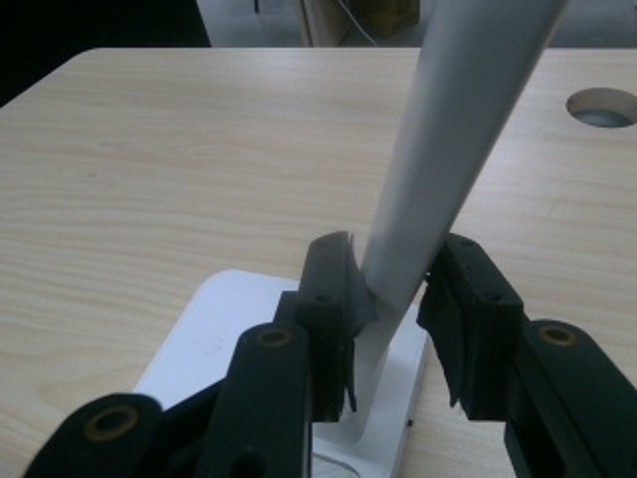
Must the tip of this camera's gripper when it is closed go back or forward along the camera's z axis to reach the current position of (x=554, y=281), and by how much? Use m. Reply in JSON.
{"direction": "forward", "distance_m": 0.094}

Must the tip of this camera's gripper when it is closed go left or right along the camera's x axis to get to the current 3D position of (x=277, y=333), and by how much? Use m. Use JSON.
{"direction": "left", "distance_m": 0.024}

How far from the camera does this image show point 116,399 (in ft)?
0.199

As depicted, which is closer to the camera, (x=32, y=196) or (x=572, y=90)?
(x=572, y=90)

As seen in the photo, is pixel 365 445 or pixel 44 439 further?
pixel 44 439

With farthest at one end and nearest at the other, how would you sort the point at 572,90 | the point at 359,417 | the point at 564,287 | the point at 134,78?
the point at 134,78, the point at 572,90, the point at 564,287, the point at 359,417

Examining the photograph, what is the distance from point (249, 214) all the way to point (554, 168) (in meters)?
0.192

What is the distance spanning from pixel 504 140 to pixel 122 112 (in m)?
0.329

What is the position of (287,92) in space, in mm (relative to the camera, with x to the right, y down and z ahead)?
(-26, -125, 373)

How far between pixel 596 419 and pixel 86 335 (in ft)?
0.820

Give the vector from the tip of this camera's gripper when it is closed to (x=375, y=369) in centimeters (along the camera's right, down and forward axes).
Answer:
(-0.1, 2.8, 1.0)

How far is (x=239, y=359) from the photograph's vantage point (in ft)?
0.215

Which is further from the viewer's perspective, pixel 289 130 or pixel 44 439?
pixel 289 130

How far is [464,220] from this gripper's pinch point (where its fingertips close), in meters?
0.148

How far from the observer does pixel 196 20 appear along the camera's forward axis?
1324 millimetres

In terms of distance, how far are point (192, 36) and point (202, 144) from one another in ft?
3.804

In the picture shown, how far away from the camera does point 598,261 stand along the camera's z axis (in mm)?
207

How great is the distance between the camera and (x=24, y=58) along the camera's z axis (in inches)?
38.04

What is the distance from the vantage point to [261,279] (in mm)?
224

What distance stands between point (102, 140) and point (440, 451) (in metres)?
0.353

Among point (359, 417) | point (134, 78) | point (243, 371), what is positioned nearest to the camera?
point (243, 371)

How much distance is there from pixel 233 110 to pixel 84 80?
207 mm

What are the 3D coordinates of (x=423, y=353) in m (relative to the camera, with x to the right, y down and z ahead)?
(0.044, 0.048, 0.179)

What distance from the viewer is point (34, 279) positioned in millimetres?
277

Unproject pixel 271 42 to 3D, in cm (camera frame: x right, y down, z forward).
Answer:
(-20.5, -87.7, 194.9)

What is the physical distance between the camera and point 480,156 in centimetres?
6.1

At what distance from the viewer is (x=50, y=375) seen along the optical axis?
228 mm
